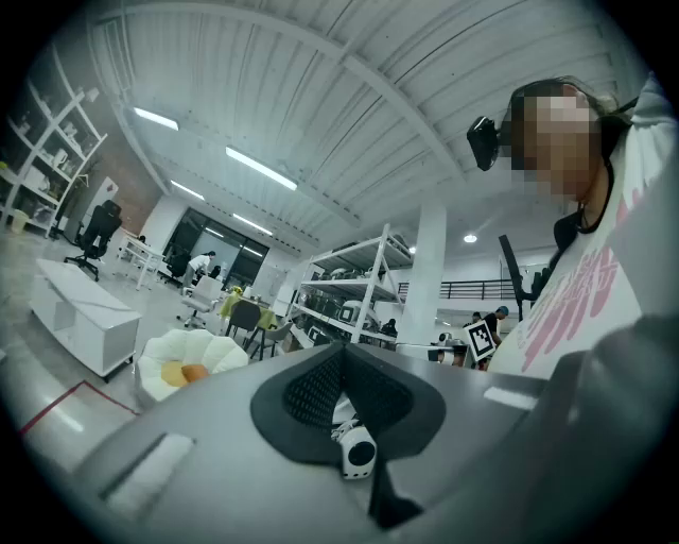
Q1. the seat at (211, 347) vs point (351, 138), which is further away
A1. point (351, 138)

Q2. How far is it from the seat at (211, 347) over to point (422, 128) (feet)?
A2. 8.4

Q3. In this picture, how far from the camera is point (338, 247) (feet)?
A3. 14.4

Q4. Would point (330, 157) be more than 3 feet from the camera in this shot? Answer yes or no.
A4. Yes.

